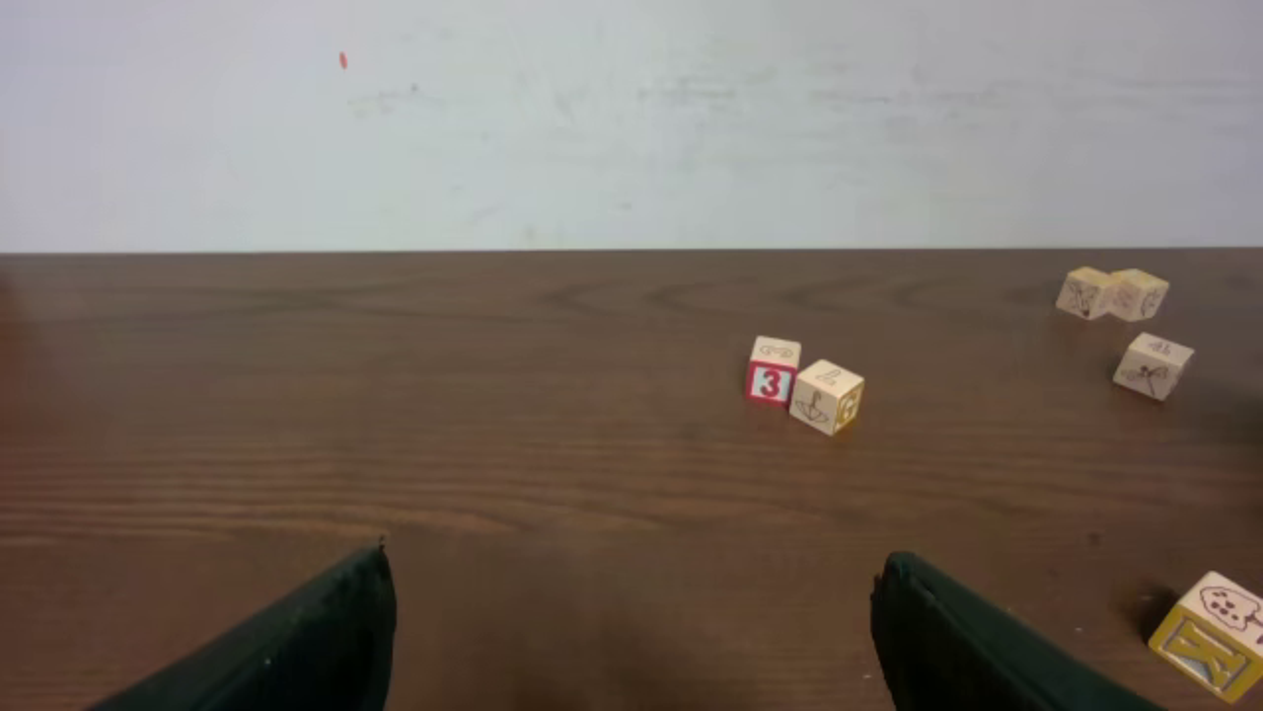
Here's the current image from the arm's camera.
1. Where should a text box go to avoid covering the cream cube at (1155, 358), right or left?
left
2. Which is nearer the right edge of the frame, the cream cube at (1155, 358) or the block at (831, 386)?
the cream cube
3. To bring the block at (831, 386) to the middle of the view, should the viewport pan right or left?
right
